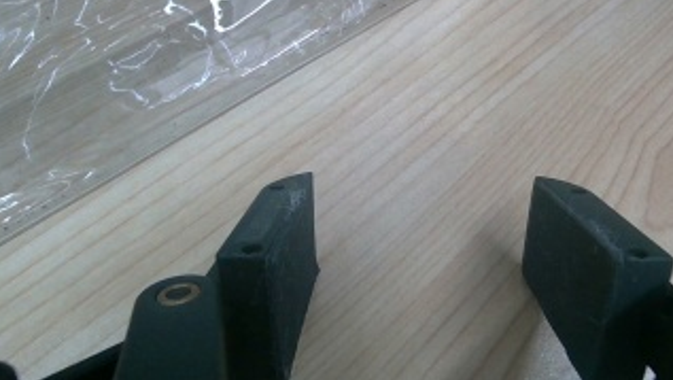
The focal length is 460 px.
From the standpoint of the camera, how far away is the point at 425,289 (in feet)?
0.347

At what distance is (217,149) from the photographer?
0.426 feet

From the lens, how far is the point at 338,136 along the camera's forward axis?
129 millimetres

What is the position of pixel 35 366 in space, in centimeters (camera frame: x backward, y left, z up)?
(-10.4, 6.5, -3.8)

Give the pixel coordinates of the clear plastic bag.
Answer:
(88, 60)

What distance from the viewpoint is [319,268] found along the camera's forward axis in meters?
0.111

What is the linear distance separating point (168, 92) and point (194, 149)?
0.024 meters

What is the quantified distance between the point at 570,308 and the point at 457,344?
0.030 metres

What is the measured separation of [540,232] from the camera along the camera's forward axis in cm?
8.6

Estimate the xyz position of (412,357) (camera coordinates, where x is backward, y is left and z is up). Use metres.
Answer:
(-0.098, -0.017, -0.036)

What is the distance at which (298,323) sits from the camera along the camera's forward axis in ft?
0.279

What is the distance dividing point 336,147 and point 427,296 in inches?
1.88

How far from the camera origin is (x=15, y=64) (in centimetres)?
15.2

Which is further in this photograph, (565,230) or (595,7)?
(595,7)

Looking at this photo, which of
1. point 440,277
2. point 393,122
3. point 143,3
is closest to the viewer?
point 440,277

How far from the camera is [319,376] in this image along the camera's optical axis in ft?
0.322

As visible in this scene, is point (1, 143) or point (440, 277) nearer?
point (440, 277)

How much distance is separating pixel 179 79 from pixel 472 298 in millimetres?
106
